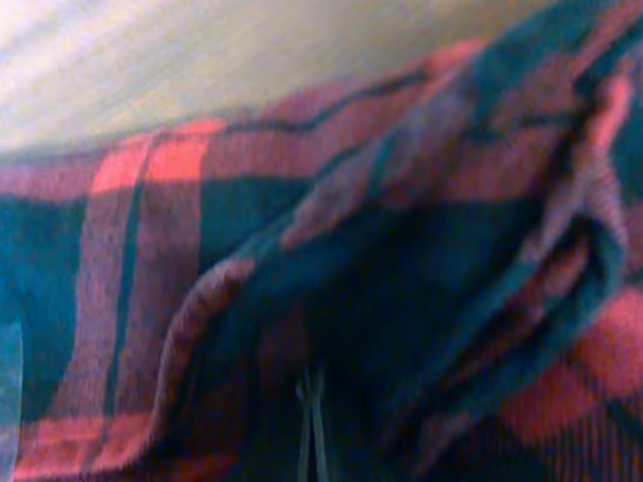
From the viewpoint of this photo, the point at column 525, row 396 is 9.6 centimetres away.
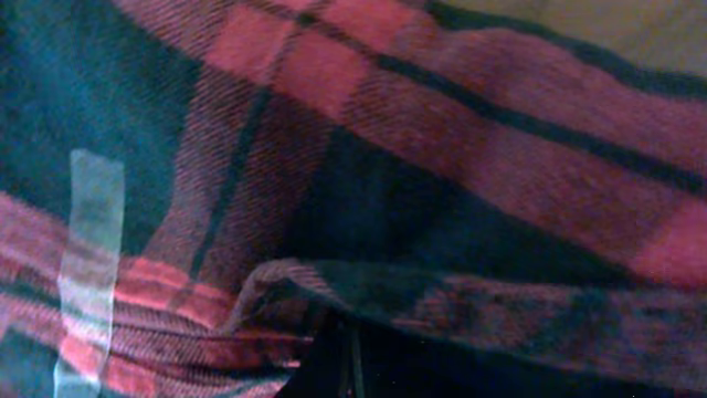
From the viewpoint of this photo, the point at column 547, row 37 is 7.8 centimetres away.
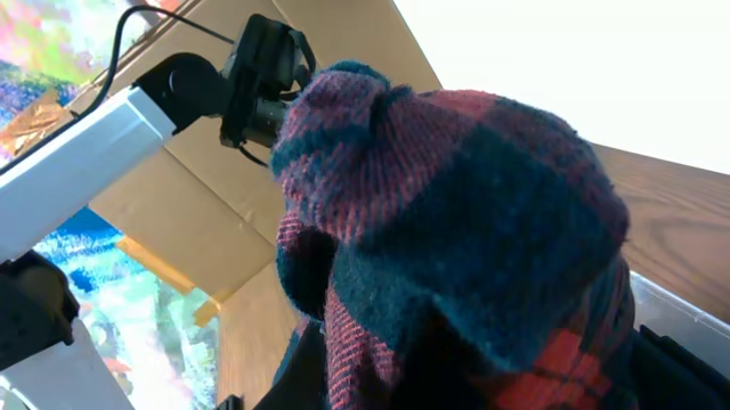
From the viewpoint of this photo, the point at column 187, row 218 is 91.7 centimetres away.
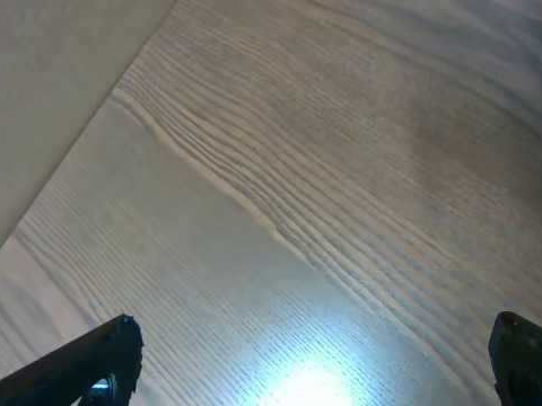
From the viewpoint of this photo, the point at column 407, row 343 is 28.2 centimetres away.
